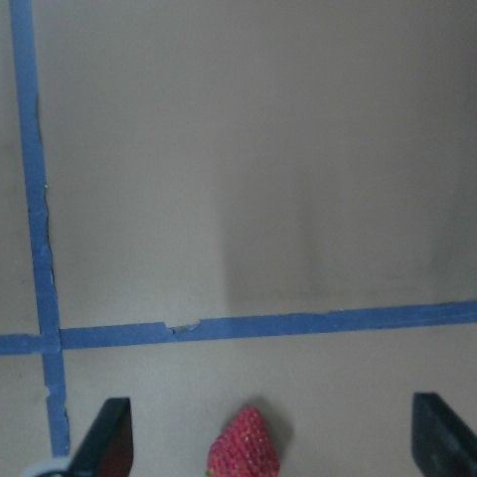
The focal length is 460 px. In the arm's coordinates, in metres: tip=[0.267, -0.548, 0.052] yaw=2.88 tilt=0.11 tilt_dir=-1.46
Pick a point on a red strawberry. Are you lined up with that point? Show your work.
Red strawberry: pixel (242, 452)
Spot straight below the gripper: (266, 365)
Error right in the picture ≈ -0.011 m
Error up in the picture ≈ -0.031 m
Picture right, in the arm's axes = (cos(yaw), sin(yaw)) = (cos(2.88), sin(2.88)) = (-0.966, 0.259)
Picture up, in the arm's axes = (-sin(yaw), cos(yaw)) = (-0.259, -0.966)
Move = error right × picture right + error up × picture up = -0.011 × (-0.966, 0.259) + (-0.031) × (-0.259, -0.966) = (0.019, 0.027) m
Target = tip + move = (0.267, -0.548) + (0.019, 0.027) = (0.286, -0.521) m
Length of the move = √(0.019² + 0.027²) = 0.033 m
Lined up (within 0.02 m)? 0.033 ≥ 0.02, so no
